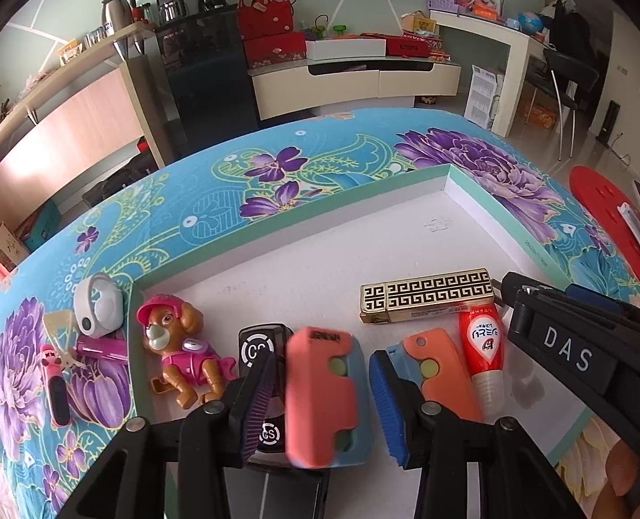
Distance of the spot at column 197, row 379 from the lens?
Roughly 0.130m.

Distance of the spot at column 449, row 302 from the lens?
Roughly 0.139m.

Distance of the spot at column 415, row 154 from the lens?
Roughly 0.283m.

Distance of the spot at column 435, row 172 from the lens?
Roughly 0.227m.

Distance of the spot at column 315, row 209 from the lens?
Roughly 0.203m.

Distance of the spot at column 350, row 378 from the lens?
Roughly 0.125m.

